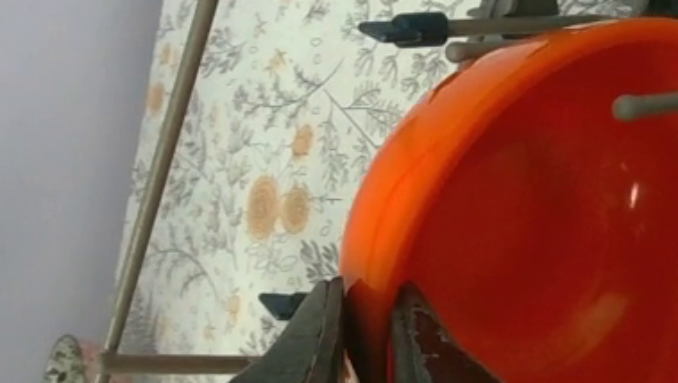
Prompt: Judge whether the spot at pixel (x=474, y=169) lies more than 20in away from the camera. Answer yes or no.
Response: No.

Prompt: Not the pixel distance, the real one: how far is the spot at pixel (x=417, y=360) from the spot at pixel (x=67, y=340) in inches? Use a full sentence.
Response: Taking depth into account, the spot at pixel (x=417, y=360) and the spot at pixel (x=67, y=340) are 21.3in apart.

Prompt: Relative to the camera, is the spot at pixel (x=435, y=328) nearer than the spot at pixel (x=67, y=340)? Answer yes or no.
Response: Yes.

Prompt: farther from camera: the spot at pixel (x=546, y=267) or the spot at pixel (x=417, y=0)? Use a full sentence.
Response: Of the spot at pixel (x=546, y=267) and the spot at pixel (x=417, y=0), the camera is farther from the spot at pixel (x=417, y=0).

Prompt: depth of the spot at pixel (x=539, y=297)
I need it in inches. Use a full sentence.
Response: The depth of the spot at pixel (x=539, y=297) is 7.1in.

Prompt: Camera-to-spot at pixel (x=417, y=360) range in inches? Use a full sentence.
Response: The z-distance from the camera to the spot at pixel (x=417, y=360) is 3.9in.

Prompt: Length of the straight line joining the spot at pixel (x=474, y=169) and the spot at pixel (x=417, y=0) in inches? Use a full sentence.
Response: The distance separating the spot at pixel (x=474, y=169) and the spot at pixel (x=417, y=0) is roughly 8.8in.

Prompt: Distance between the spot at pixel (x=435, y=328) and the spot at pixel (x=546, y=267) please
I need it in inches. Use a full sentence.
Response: The spot at pixel (x=435, y=328) and the spot at pixel (x=546, y=267) sit about 3.0in from each other.

